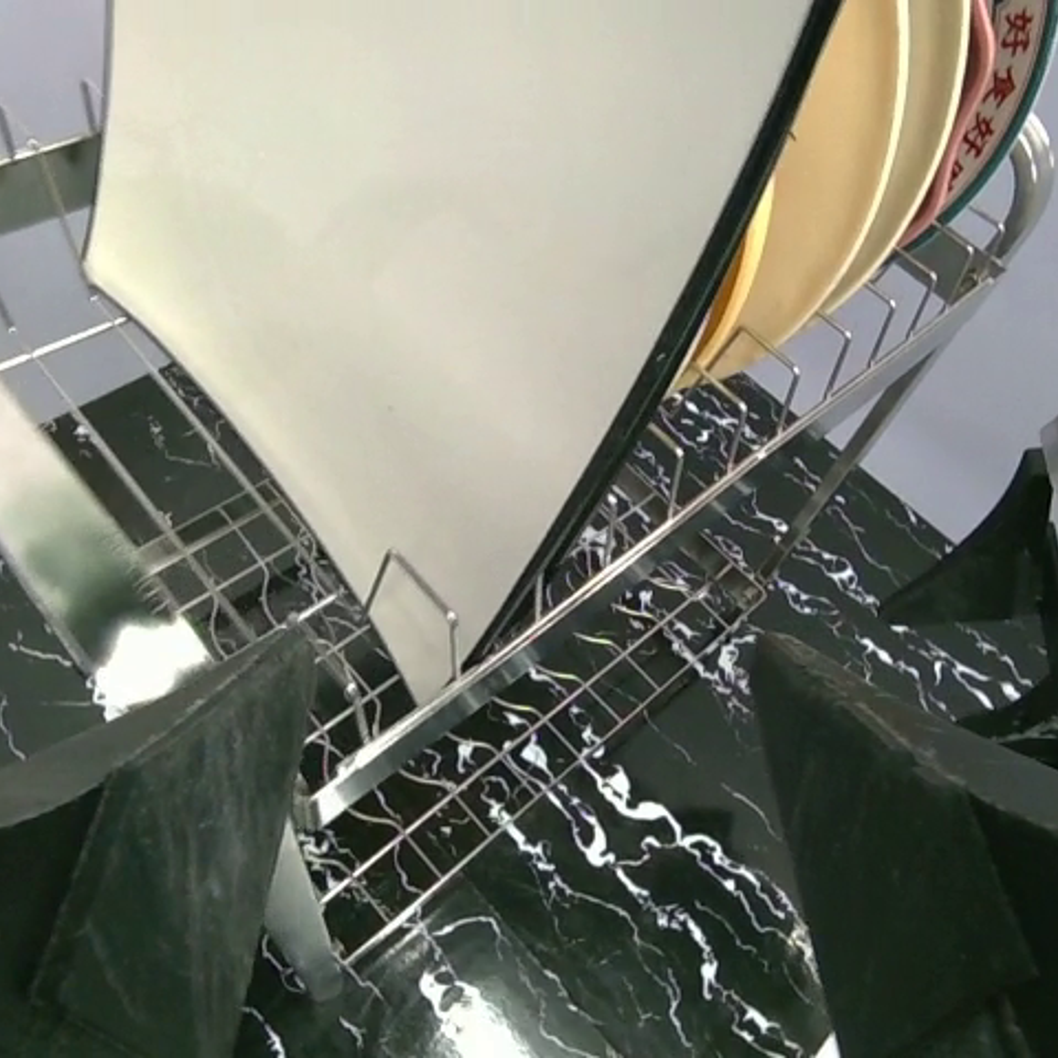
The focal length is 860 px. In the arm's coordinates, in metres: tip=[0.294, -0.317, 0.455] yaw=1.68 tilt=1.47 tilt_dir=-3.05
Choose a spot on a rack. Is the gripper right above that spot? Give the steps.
Rack: at (137, 574)
Spot straight below the gripper: (407, 981)
Gap right in the image ≈ -0.079 m
Gap up in the image ≈ 0.024 m
Image right, in the arm's axes = (cos(yaw), sin(yaw)) = (cos(1.68), sin(1.68)) = (-0.109, 0.994)
Image up, in the arm's axes = (-sin(yaw), cos(yaw)) = (-0.994, -0.109)
Move = gap right · image right + gap up · image up = -0.079 · (-0.109, 0.994) + 0.024 · (-0.994, -0.109) = (-0.015, -0.081) m
Target = tip + move = (0.294, -0.317) + (-0.015, -0.081) = (0.279, -0.398) m
Length of the move = √((-0.015)² + (-0.081)²) = 0.082 m
Lined up (within 0.02 m)? 0.082 ≥ 0.02, so no
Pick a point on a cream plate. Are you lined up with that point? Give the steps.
Cream plate: at (951, 54)
Spot straight below the gripper: (407, 981)
Gap right in the image ≈ 0.112 m
Gap up in the image ≈ 0.186 m
Image right, in the arm's axes = (cos(yaw), sin(yaw)) = (cos(1.68), sin(1.68)) = (-0.109, 0.994)
Image up, in the arm's axes = (-sin(yaw), cos(yaw)) = (-0.994, -0.109)
Move = gap right · image right + gap up · image up = 0.112 · (-0.109, 0.994) + 0.186 · (-0.994, -0.109) = (-0.197, 0.091) m
Target = tip + move = (0.294, -0.317) + (-0.197, 0.091) = (0.097, -0.226) m
Length of the move = √((-0.197)² + 0.091²) = 0.217 m
Lined up (within 0.02 m)? 0.217 ≥ 0.02, so no
